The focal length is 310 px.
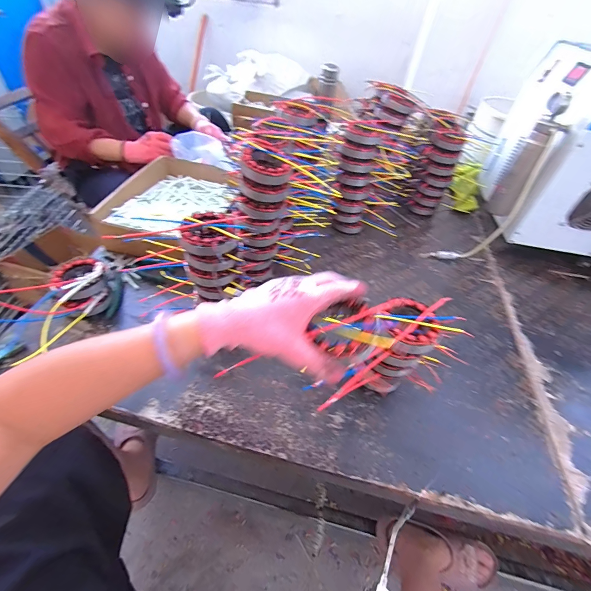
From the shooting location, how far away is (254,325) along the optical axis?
0.28 meters

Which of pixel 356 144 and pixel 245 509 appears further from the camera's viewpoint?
pixel 245 509

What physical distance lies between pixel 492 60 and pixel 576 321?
1068 millimetres

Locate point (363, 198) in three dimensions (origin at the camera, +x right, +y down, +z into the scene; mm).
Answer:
(173, -248, 793)

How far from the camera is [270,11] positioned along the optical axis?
1.59 m

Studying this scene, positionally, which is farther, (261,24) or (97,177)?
(261,24)

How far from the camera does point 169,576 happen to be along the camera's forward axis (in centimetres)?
74.6

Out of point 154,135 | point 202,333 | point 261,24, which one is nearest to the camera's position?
point 202,333

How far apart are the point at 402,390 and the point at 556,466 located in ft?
0.77

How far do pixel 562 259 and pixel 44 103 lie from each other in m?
1.51

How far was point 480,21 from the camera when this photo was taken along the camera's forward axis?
3.739 feet

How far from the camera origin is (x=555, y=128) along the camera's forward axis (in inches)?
25.11

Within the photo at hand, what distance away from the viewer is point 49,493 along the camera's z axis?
371 millimetres

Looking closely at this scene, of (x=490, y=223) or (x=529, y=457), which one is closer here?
(x=529, y=457)

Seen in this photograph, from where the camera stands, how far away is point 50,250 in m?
1.19

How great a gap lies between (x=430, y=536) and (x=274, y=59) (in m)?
1.75

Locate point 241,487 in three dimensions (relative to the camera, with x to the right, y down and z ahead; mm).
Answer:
(-132, 468, 755)

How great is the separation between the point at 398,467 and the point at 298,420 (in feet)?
0.50

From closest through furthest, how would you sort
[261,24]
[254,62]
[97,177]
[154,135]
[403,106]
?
[403,106], [154,135], [97,177], [254,62], [261,24]

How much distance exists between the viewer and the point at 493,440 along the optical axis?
0.48 m

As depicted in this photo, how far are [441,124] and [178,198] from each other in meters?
0.73

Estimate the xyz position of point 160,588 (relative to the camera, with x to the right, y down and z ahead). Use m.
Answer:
(-0.317, 0.688, 0.728)

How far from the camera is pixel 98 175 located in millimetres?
1006
